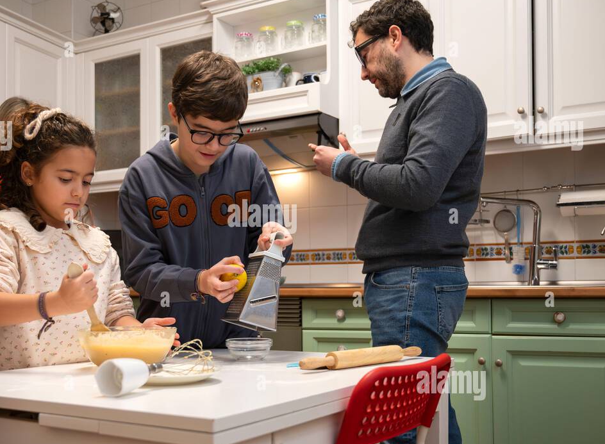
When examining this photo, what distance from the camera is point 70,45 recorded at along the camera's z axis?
3.88 m

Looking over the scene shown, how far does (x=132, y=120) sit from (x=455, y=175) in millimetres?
2470

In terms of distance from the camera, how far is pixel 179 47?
366 centimetres

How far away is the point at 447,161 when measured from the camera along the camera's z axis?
5.26 ft

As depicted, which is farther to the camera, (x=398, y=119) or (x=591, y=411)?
(x=591, y=411)

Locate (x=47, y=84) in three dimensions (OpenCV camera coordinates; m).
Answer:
(-1.42, -0.76, 3.74)

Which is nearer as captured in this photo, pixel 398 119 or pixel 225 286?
pixel 225 286

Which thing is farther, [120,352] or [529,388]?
[529,388]

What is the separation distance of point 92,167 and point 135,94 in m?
2.40

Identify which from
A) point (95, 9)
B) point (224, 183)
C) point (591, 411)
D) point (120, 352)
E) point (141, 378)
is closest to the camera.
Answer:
point (141, 378)

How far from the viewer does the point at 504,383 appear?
2.43 metres

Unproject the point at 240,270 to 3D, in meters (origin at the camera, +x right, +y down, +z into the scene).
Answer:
(-0.12, 0.10, 1.33)

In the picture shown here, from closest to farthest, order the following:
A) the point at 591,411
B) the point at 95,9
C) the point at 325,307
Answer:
the point at 591,411
the point at 325,307
the point at 95,9

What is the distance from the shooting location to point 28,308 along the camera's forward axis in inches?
45.7

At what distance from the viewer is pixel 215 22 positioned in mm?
3450

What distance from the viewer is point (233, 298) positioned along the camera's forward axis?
138 cm

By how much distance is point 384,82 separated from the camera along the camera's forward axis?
1.88 m

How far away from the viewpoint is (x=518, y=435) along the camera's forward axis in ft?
7.86

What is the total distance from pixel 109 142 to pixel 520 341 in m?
2.47

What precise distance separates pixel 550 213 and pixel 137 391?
2409mm

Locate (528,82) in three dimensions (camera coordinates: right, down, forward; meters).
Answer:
(0.88, -0.54, 2.74)

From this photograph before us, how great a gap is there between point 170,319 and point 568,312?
5.12ft

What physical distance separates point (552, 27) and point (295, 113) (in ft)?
3.59
